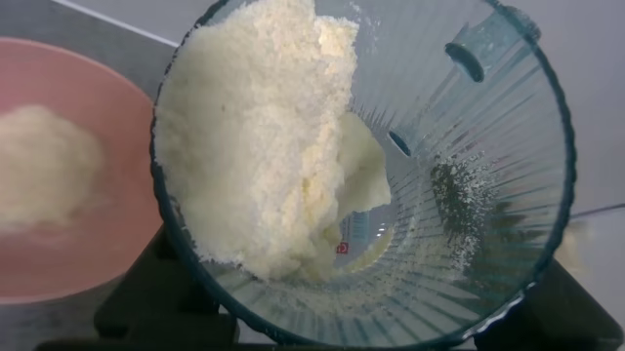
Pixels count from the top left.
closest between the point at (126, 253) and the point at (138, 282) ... the point at (138, 282)
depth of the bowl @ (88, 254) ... 8 in
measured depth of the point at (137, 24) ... 12 in
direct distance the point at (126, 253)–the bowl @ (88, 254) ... 1 in
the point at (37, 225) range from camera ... 8 in
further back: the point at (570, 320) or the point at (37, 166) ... the point at (37, 166)
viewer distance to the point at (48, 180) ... 8 in
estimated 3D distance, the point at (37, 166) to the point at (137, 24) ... 7 in
